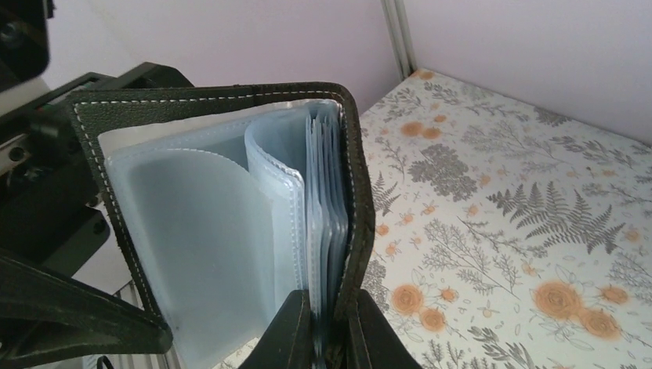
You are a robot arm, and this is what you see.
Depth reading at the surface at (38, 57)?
5.1 inches
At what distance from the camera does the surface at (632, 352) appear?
13.1 inches
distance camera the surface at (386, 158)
24.3 inches
